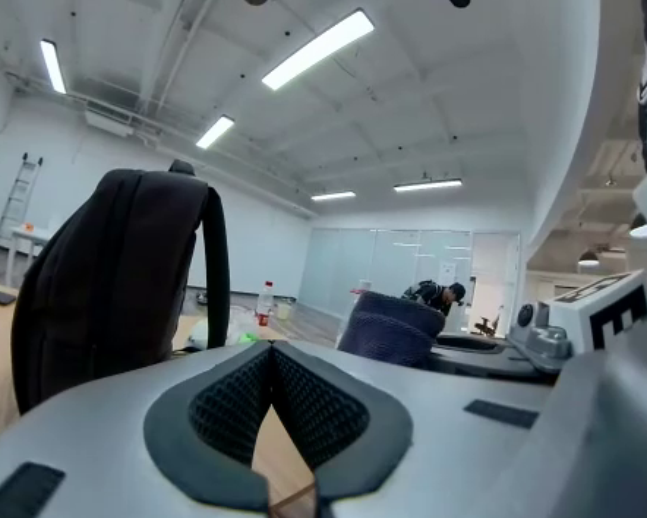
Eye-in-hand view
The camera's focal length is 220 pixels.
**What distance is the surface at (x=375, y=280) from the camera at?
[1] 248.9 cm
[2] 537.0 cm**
[2] 537.0 cm

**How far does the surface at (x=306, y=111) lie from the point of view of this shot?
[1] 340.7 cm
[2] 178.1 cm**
[1] 340.7 cm

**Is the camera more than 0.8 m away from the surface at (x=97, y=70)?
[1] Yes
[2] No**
[1] Yes

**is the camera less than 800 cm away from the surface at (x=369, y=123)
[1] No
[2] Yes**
[2] Yes

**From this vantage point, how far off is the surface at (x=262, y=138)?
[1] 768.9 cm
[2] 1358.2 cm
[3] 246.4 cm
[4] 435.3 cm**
[4] 435.3 cm

